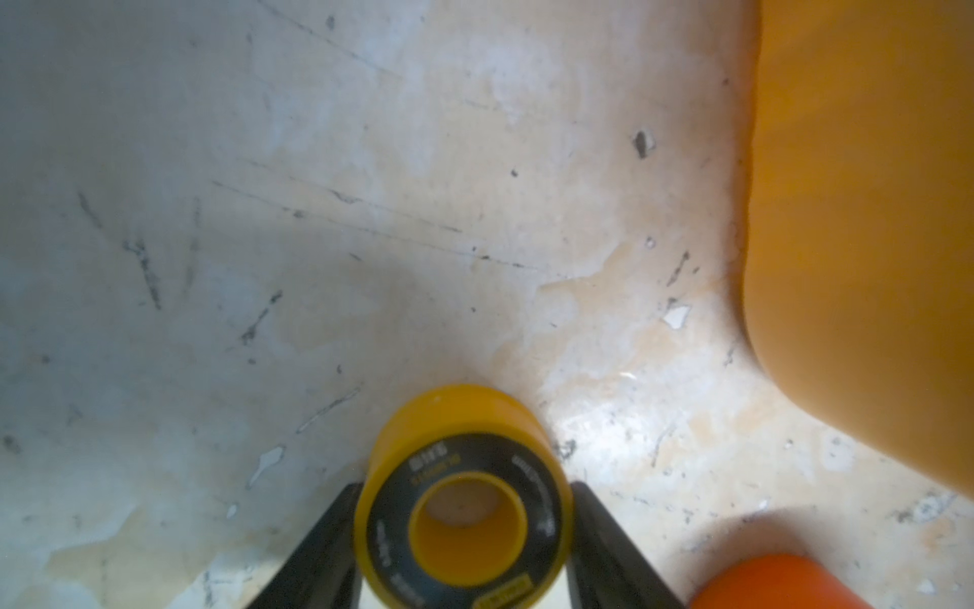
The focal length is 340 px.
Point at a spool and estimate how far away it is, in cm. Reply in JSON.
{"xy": [464, 502], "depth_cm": 9.7}
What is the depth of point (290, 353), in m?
0.090
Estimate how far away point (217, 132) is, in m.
0.082
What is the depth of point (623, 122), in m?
0.090
